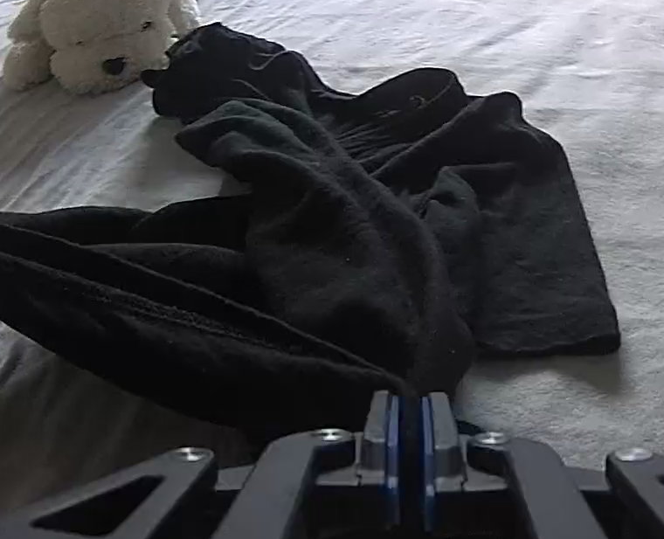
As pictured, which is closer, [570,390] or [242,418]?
[242,418]

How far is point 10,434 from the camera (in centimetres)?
25.6

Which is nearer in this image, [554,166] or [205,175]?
[554,166]

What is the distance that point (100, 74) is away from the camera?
530 millimetres

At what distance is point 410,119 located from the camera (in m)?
0.38

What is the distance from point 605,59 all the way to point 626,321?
26.2 cm

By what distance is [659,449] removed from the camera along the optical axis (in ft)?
0.65

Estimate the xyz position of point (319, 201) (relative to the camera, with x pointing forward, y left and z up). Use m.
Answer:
(0.245, 0.005, 0.026)

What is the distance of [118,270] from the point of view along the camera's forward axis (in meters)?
0.22

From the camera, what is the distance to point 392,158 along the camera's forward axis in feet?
1.17

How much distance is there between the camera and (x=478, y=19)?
52.1 centimetres

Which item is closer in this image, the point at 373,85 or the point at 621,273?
the point at 621,273

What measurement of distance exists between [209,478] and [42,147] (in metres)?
0.46

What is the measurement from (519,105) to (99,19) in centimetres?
36.0

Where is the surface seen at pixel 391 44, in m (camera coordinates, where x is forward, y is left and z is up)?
(0.501, -0.046, 0.181)

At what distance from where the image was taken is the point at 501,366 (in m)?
0.24

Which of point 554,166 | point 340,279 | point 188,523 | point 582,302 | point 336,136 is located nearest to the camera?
point 188,523

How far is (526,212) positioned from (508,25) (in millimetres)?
266

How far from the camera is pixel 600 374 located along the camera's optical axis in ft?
0.75

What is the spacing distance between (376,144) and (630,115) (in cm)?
16.0

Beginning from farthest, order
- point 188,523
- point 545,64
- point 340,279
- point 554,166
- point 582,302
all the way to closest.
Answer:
point 545,64 → point 554,166 → point 582,302 → point 340,279 → point 188,523

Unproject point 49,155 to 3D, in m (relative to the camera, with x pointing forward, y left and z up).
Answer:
(0.456, 0.216, 0.084)

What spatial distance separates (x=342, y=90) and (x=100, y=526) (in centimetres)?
40.6
